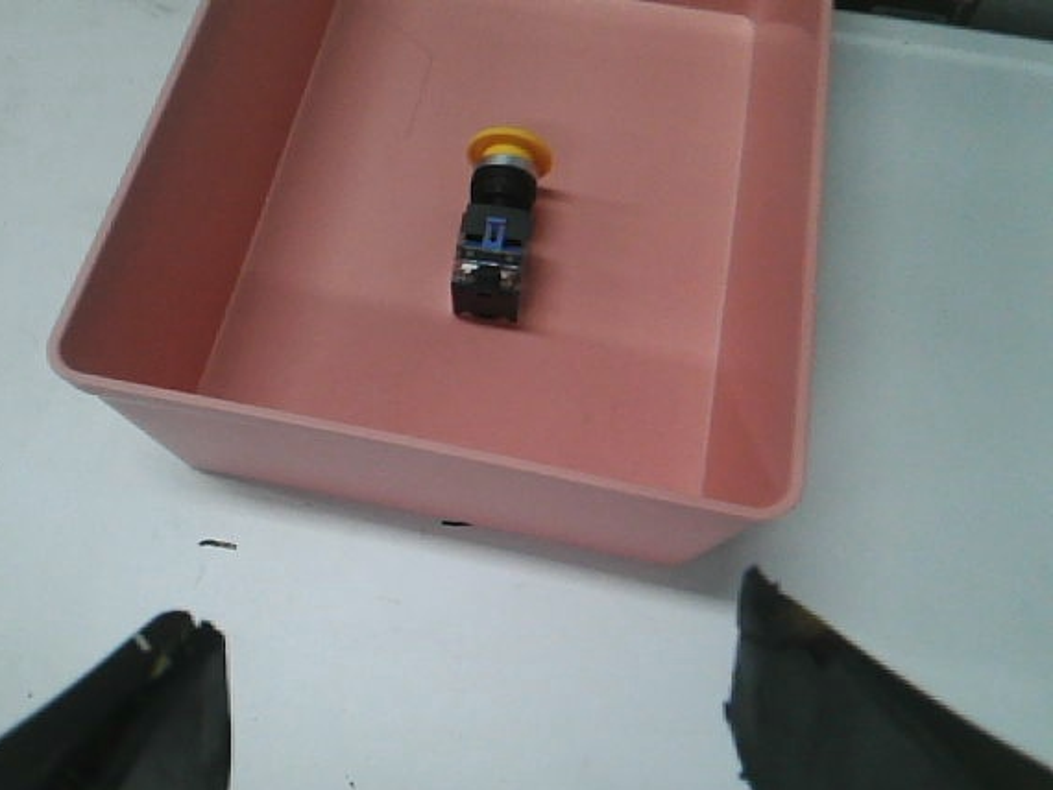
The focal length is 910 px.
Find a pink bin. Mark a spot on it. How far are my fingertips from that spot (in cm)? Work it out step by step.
Where the fingertips would meet: pixel (479, 671), depth ≈ 11.7 cm
Pink bin: pixel (259, 314), depth ≈ 40.5 cm
Forward = object depth − fingertip depth = 40.5 − 11.7 = 28.8 cm
Right of the fingertips ≈ -9.0 cm
Down from the fingertips ≈ -8.0 cm
Distance = √(forward² + right² + down²) = √(28.8² + (-9.0)² + (-8.0)²) = 31.2 cm
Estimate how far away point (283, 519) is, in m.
0.37
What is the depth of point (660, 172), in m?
0.43
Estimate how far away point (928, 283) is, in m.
0.41
